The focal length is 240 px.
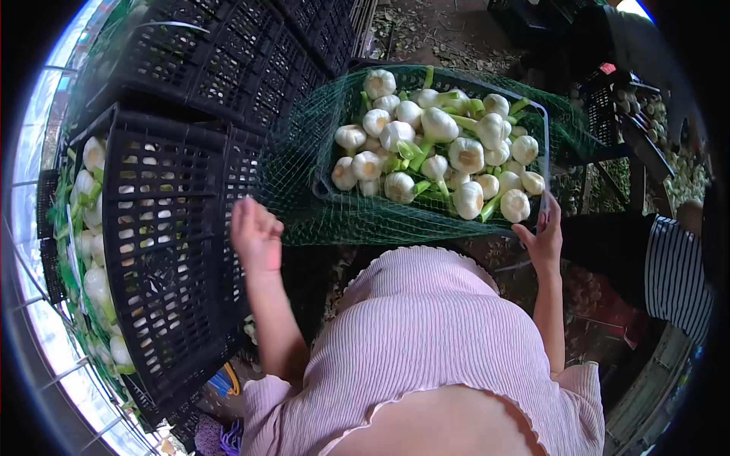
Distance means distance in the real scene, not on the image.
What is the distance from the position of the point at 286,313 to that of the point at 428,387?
23.6cm

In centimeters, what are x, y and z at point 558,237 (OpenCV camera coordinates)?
(31.1, 0.2, 27.5)

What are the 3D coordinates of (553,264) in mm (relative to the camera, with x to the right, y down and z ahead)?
(301, 44, 275)

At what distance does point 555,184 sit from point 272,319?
1.641 metres

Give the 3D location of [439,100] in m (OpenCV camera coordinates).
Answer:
(0.150, -0.261, 0.380)

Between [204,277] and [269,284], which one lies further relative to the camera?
[204,277]

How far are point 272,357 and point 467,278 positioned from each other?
306mm

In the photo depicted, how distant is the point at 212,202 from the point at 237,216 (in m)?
0.107

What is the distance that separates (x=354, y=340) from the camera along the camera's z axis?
210 millimetres

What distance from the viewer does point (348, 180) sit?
42.4cm

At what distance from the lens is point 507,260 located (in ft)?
4.163

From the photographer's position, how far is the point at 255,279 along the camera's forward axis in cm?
28.9

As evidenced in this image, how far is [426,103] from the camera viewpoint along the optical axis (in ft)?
1.273

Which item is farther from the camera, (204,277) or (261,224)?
(204,277)

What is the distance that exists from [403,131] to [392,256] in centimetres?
21.6

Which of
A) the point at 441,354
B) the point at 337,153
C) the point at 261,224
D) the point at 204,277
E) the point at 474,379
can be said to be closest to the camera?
the point at 474,379

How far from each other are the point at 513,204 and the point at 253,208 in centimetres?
41.8

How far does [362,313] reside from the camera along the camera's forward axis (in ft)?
0.767

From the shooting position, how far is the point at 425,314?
0.710 ft

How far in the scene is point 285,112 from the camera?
0.788m

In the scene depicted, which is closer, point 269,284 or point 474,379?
point 474,379

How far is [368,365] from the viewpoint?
0.620ft

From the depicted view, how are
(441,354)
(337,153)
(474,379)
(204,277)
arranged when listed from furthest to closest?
(337,153) → (204,277) → (441,354) → (474,379)
